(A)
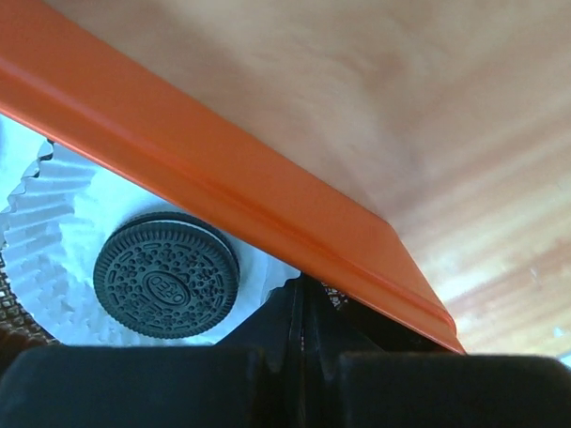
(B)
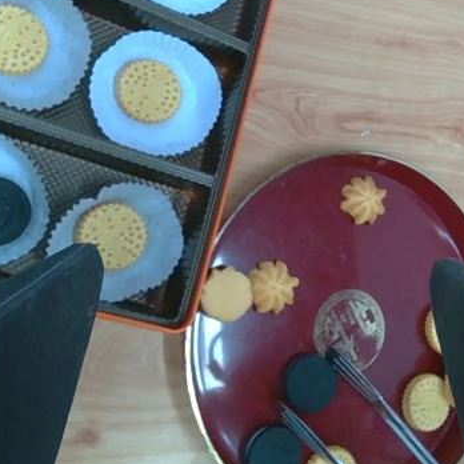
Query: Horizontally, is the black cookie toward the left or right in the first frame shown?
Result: left
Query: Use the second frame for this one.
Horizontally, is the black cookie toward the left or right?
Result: right
